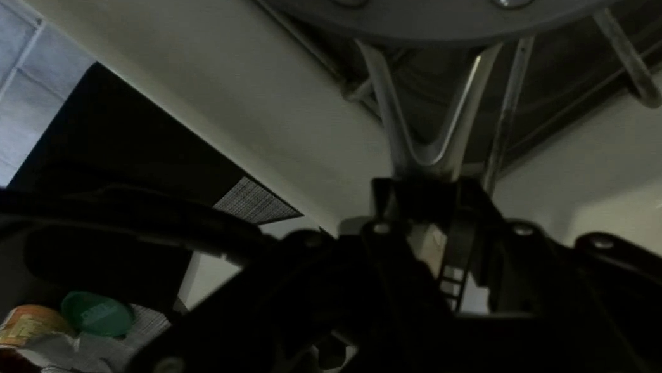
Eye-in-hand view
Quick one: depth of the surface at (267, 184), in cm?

26.4cm

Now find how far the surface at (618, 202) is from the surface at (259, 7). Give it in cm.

22.6cm

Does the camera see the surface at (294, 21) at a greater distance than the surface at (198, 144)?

no

